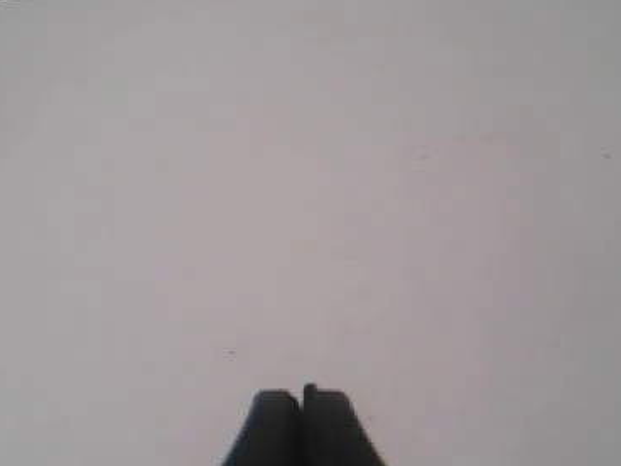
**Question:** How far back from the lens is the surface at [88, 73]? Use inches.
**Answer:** 23.8in.

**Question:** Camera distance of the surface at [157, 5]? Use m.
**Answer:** 0.678m.

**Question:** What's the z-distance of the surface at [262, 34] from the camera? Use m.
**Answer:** 0.614m.

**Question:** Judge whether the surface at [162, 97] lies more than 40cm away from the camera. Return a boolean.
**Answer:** True

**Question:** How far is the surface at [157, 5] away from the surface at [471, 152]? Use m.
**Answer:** 0.335m.

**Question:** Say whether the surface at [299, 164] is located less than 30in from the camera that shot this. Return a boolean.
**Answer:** True

